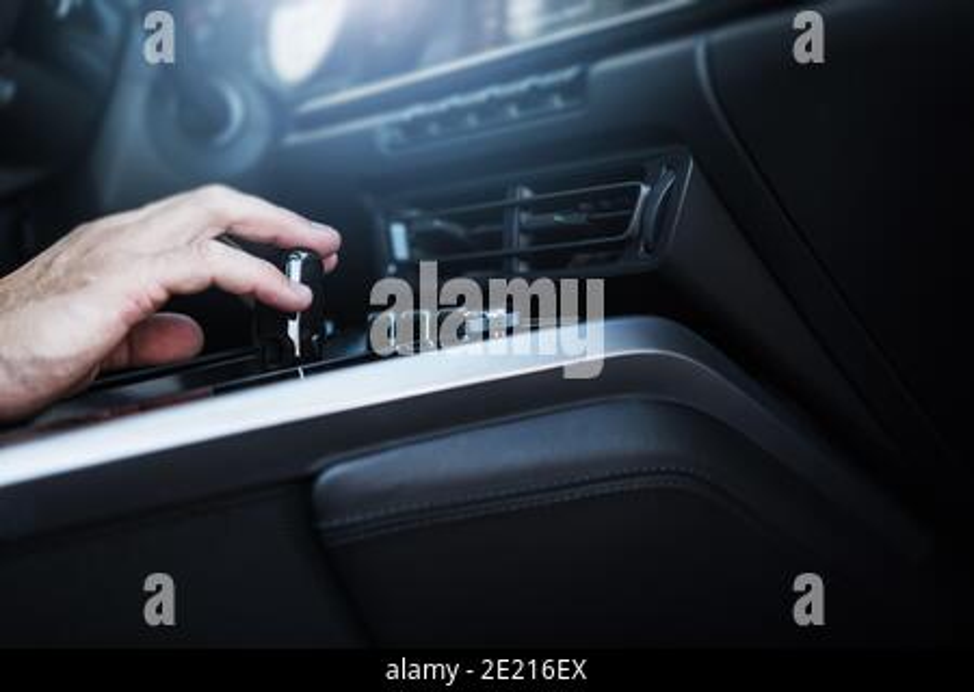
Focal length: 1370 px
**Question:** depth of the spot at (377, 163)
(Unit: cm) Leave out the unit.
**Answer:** 115.9

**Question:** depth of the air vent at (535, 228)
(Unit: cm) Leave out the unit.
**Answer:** 96.1

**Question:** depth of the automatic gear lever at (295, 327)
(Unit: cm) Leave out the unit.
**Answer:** 83.3

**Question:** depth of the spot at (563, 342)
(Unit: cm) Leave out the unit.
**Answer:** 74.3

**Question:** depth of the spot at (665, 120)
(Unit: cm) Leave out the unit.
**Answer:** 92.2

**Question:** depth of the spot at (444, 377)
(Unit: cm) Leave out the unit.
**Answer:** 72.9

